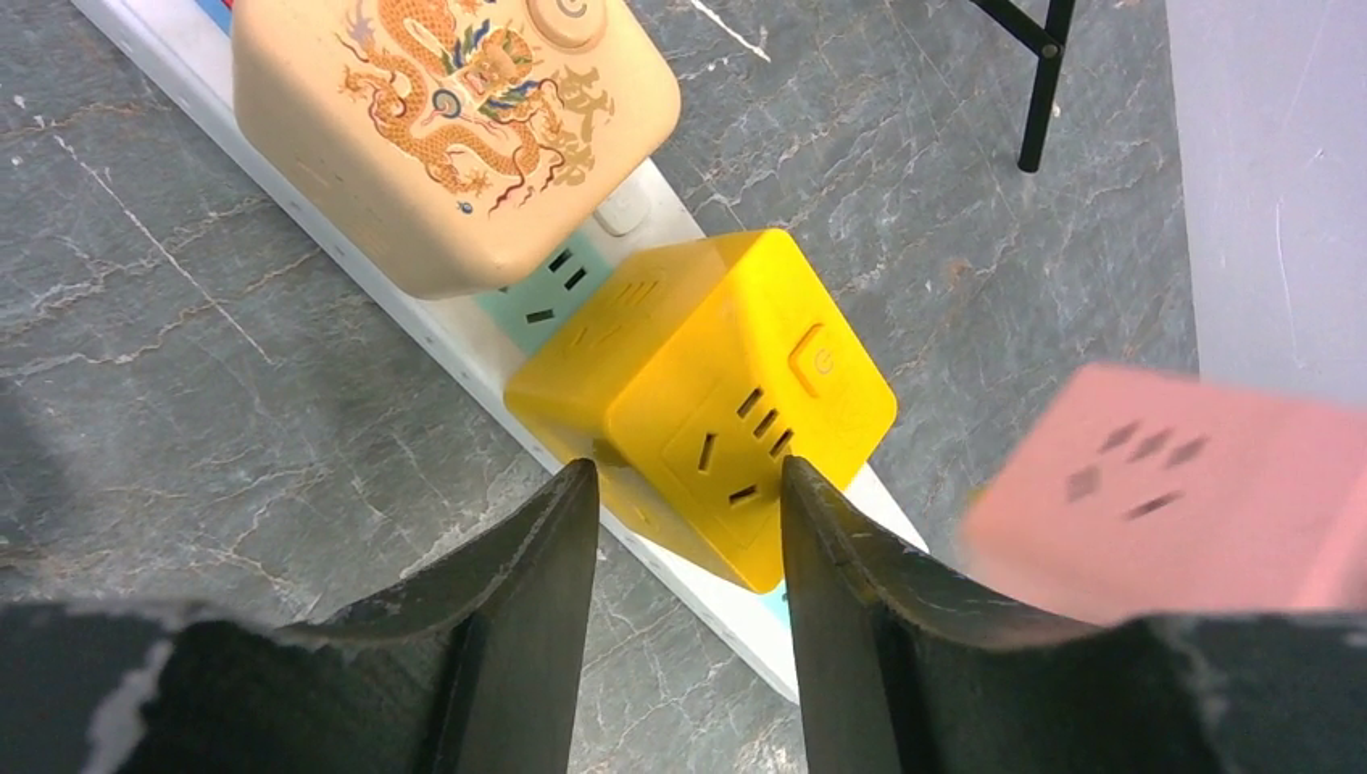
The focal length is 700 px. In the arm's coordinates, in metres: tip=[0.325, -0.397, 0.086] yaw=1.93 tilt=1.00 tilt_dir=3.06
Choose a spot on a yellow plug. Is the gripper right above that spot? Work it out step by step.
Yellow plug: pixel (711, 405)
Where the gripper would land: (685, 476)
Offset right in the picture ≈ -0.002 m
Offset up in the picture ≈ 0.016 m
Picture right, in the arm's axes = (cos(yaw), sin(yaw)) = (cos(1.93), sin(1.93)) = (-0.352, 0.936)
Picture up, in the arm's axes = (-sin(yaw), cos(yaw)) = (-0.936, -0.352)
Move = offset right · picture right + offset up · picture up = -0.002 · (-0.352, 0.936) + 0.016 · (-0.936, -0.352) = (-0.014, -0.008) m
New position = tip + move = (0.325, -0.397) + (-0.014, -0.008) = (0.311, -0.405) m
Distance to move = √((-0.014)² + (-0.008)²) = 0.016 m
Lined up (within 0.02 m)? 0.016 < 0.02, so yes
